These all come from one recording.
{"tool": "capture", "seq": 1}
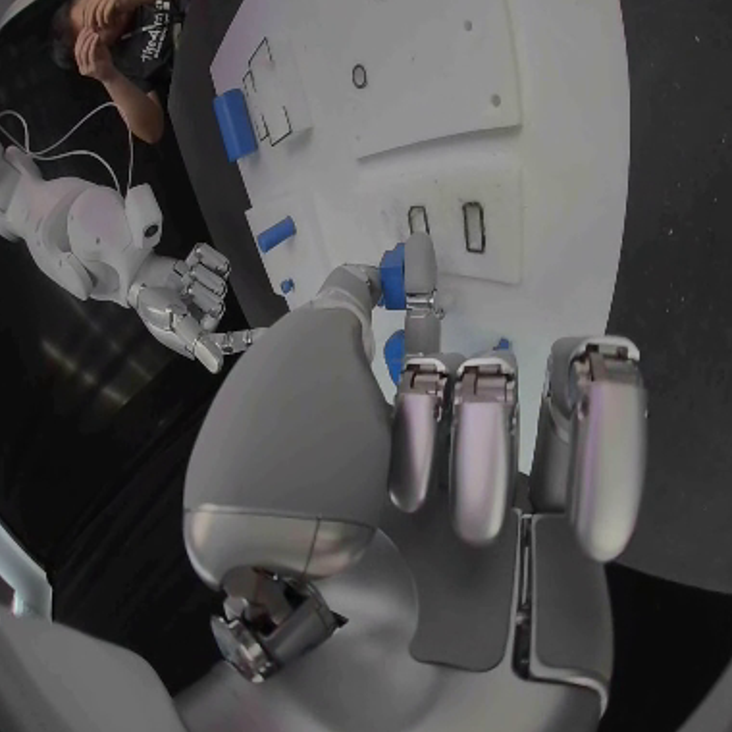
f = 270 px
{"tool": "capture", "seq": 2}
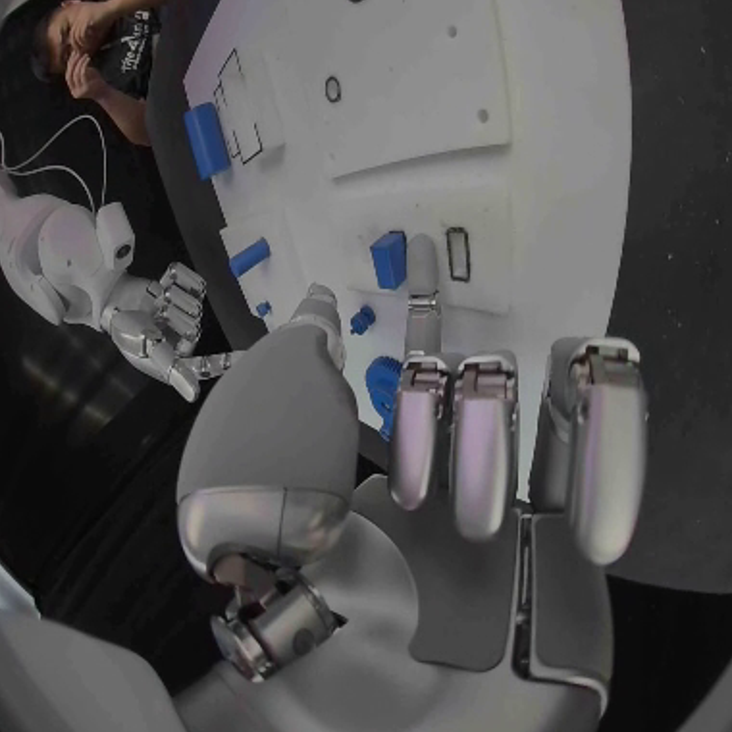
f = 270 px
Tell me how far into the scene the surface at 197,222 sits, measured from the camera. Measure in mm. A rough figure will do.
About 380 millimeters.
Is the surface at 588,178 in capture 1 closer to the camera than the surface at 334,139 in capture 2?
Yep.
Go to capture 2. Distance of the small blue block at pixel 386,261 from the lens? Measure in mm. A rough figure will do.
About 132 millimeters.
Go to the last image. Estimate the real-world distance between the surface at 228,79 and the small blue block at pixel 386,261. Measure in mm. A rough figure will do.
About 176 millimeters.
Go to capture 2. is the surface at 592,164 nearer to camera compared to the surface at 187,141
Yep.
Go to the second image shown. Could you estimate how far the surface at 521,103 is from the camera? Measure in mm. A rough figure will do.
About 71 millimeters.
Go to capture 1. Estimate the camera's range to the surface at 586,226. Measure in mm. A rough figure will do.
About 90 millimeters.
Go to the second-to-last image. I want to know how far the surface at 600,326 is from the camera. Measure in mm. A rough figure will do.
About 108 millimeters.
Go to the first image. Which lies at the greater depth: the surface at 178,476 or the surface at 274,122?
The surface at 178,476.
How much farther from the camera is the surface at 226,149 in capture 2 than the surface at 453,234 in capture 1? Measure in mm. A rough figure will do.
65 millimeters.
